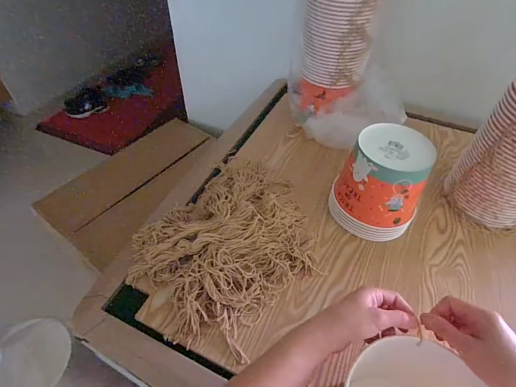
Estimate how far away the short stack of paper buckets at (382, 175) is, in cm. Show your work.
Endpoints: (402, 125), (359, 237)
Physical size ≈ 22.7 cm
Size in pixels = sqrt((402 - 359)^2 + (237 - 125)^2) = 120 px
Focal length ≈ 310 px
Depth = focal length * physical size / size in pixels = 310 * 22.7 / 120 = 58.6 cm
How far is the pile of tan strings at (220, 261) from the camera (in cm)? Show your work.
Endpoints: (282, 180), (169, 340)
Physical size ≈ 36.2 cm
Size in pixels = sqrt((282 - 169)^2 + (340 - 180)^2) = 196 px
Depth = focal length * physical size / size in pixels = 310 * 36.2 / 196 = 57.3 cm
